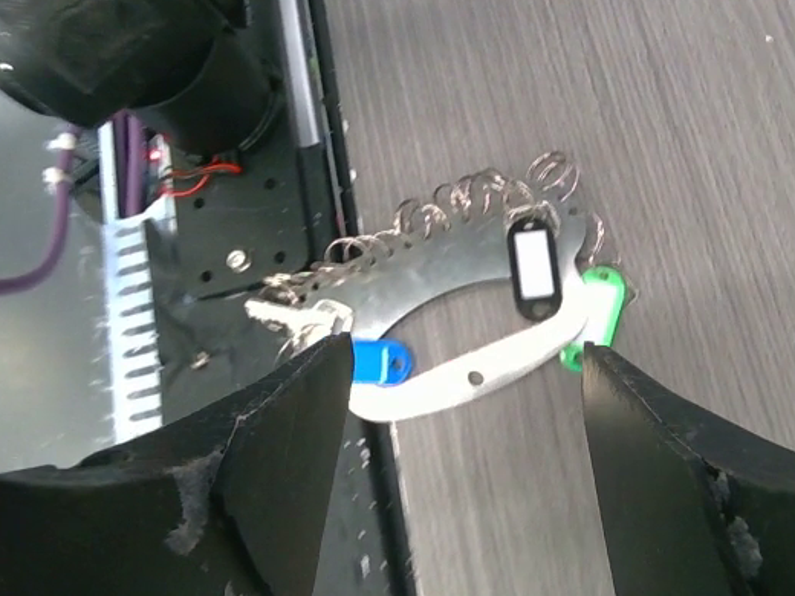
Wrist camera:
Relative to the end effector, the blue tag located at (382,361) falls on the left.
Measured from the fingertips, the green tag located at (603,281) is 5.4 inches away.
